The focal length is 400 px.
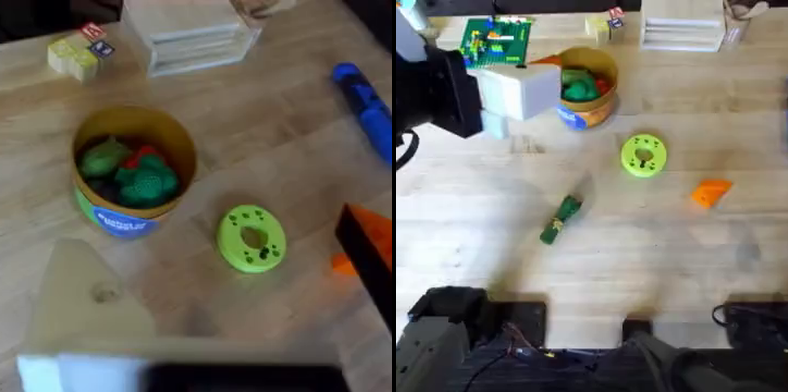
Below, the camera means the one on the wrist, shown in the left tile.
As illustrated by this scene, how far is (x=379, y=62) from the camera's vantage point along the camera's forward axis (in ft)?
2.67

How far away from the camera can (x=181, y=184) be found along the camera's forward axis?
45.1 centimetres

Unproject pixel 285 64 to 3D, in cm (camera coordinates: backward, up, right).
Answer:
(-72.8, 23.3, 15.8)

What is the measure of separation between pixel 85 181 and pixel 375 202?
0.44 meters

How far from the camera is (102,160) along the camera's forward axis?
0.42 m

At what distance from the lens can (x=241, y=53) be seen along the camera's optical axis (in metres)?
0.68

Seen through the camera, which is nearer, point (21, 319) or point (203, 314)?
point (21, 319)

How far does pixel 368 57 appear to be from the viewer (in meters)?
0.81

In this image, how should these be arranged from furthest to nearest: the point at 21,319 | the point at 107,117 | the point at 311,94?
the point at 311,94, the point at 107,117, the point at 21,319

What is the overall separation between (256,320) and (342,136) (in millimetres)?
359

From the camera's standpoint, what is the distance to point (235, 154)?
1.945 feet

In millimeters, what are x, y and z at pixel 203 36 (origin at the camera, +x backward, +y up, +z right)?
(-622, 247, 10)

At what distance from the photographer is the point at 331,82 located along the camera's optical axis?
741mm

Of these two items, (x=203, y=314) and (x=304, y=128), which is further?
(x=304, y=128)

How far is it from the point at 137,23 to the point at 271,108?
0.25m

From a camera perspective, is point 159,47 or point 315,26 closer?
point 159,47

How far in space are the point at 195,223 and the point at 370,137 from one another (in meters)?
0.35

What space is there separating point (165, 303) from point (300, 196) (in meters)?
0.26

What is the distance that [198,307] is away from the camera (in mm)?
462

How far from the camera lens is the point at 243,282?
49.6 centimetres

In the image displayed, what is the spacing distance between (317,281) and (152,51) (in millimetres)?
394

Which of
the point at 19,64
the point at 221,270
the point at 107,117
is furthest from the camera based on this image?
the point at 19,64

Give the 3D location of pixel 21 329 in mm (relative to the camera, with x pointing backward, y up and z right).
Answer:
(-392, -138, -180)
